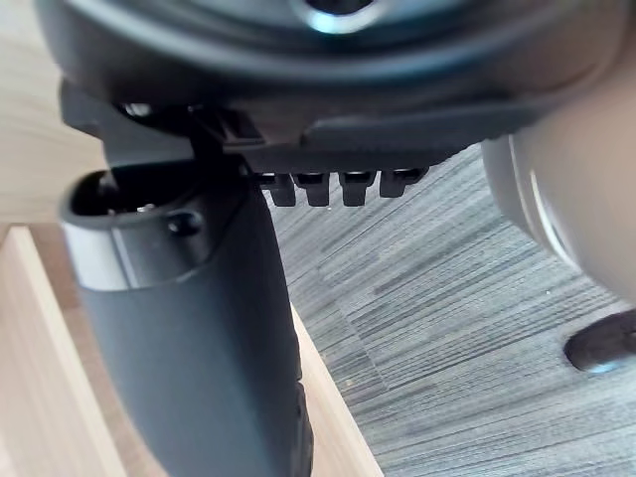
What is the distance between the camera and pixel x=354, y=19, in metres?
Roughly 0.035 metres.
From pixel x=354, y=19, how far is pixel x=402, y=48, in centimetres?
They're about 0.7 centimetres apart.
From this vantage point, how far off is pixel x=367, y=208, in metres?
0.658 metres.
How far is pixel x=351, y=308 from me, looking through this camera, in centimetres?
Around 69.5 centimetres.
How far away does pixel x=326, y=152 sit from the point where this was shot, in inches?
Maybe 2.6 inches.
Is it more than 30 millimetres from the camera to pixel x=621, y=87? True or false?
true
